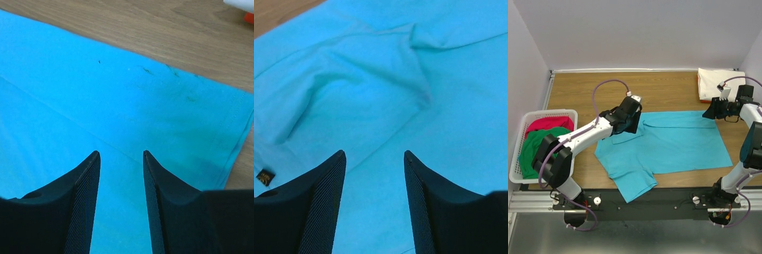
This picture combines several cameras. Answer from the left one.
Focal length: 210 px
> Tell me which way, left or right, the TCP should go for the hem @ x=233, y=132.
[a] right
[b] left
[a]
> How much further along its pointing direction must the tool tip go to reach the level of the hem @ x=233, y=132?
[a] 6.1 centimetres
[b] 3.8 centimetres
[b]
